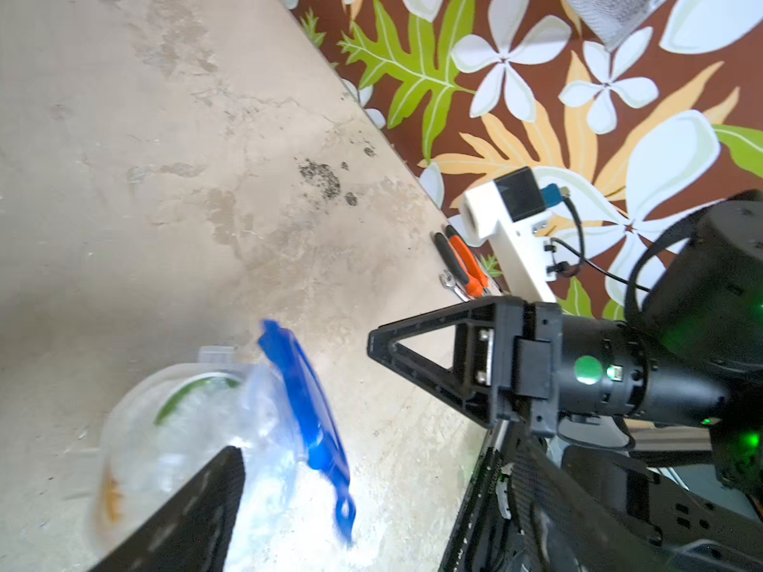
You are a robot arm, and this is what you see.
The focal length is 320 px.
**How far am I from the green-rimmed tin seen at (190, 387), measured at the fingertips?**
approximately 89 mm

